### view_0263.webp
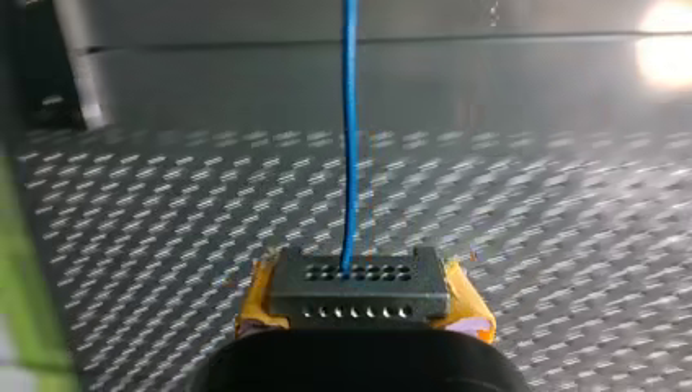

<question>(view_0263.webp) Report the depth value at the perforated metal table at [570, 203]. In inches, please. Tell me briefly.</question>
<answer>Looks like 11.3 inches.</answer>
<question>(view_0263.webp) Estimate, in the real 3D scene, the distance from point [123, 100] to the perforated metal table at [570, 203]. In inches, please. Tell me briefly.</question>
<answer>~11.1 inches</answer>
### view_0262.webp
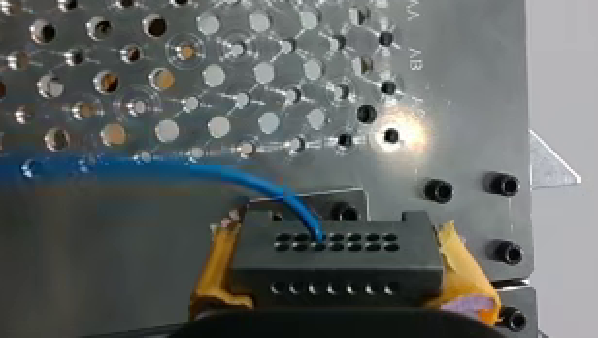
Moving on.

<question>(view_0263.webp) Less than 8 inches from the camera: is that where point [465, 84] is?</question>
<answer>no</answer>
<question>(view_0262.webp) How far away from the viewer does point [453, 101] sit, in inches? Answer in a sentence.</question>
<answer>That's 9.6 inches.</answer>
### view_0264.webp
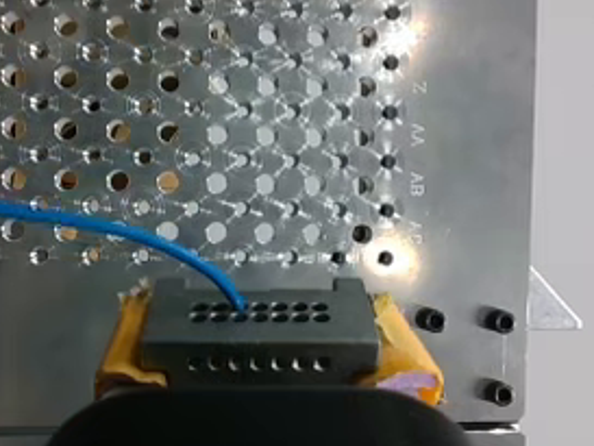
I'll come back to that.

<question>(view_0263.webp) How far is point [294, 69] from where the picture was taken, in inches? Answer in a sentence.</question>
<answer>Point [294, 69] sits about 11.3 inches away.</answer>
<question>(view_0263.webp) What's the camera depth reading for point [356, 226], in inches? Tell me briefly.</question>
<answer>Somewhere near 12.5 inches.</answer>
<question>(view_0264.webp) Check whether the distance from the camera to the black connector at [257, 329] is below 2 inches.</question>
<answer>no</answer>
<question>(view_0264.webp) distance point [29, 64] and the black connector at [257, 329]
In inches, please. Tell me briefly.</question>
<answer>About 7.5 inches, straight-line.</answer>
